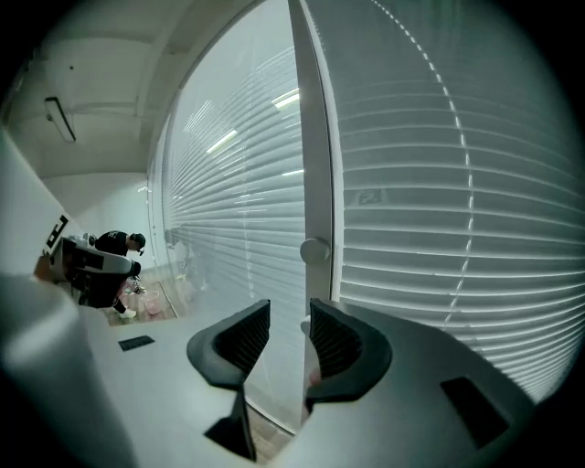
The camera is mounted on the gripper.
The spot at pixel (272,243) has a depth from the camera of 23 centimetres.
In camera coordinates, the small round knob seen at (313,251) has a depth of 15 centimetres.
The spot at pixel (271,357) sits 29 centimetres from the camera.
